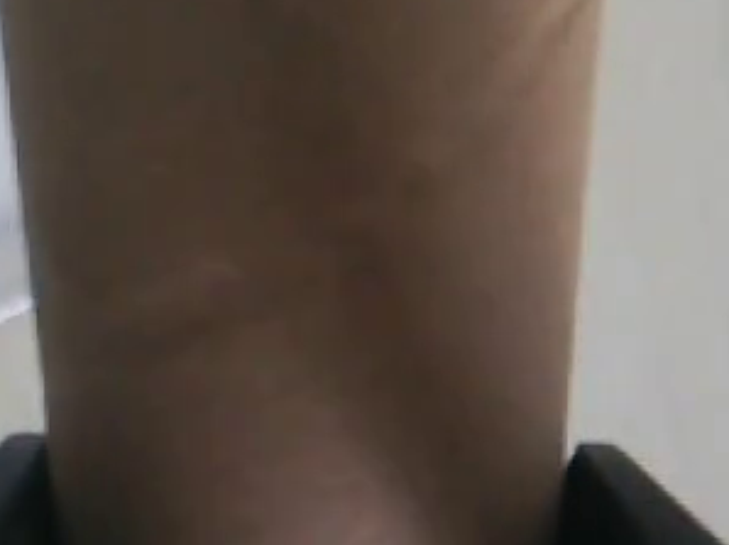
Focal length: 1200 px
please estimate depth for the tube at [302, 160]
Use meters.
0.084 m.
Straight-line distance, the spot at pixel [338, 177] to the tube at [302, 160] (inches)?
0.1 in.
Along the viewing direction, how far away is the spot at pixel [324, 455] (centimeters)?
9.3 cm.
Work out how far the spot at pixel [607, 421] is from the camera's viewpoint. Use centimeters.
51.5 cm.
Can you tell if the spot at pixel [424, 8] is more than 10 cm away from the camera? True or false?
False.
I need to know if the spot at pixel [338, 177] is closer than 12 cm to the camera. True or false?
True.
